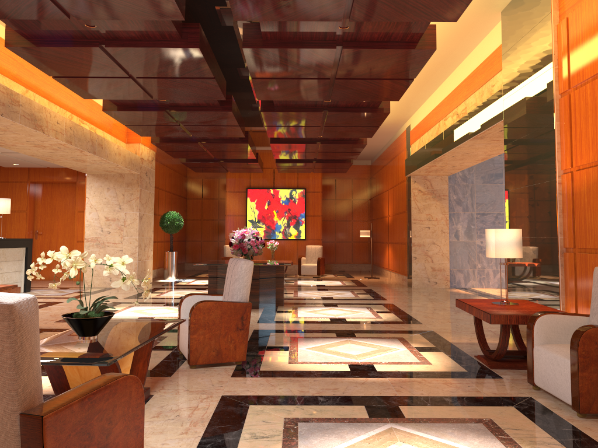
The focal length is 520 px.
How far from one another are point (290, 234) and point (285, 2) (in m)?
12.9

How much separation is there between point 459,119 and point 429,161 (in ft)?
6.66

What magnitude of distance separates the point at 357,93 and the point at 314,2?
296 centimetres

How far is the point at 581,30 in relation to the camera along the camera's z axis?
16.4 feet

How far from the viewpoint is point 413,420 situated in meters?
3.33

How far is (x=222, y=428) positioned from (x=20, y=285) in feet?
30.8

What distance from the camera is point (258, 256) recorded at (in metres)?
17.2

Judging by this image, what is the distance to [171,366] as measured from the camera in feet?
15.5

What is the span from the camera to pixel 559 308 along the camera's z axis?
527 cm

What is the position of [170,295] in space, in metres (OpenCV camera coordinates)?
(-2.62, 1.89, 10.58)

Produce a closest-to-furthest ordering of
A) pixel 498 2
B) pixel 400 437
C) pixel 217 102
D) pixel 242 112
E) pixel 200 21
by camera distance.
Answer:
pixel 400 437, pixel 498 2, pixel 200 21, pixel 217 102, pixel 242 112

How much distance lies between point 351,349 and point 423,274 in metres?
7.46

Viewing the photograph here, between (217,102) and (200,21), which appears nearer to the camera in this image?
(200,21)

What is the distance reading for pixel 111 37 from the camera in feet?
18.8

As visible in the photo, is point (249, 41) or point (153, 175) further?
point (153, 175)

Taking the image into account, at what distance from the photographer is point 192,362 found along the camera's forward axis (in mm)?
4571

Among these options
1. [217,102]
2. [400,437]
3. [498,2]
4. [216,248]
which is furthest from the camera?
[216,248]

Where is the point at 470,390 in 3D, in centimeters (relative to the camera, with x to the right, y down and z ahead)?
(132, 145, 400)

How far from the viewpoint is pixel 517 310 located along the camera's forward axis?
462cm

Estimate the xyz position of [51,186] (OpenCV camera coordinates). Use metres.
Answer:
(-6.86, -0.47, 14.31)

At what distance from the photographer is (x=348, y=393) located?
390 cm

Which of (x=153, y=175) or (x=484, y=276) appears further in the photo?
(x=153, y=175)

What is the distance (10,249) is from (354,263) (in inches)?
473
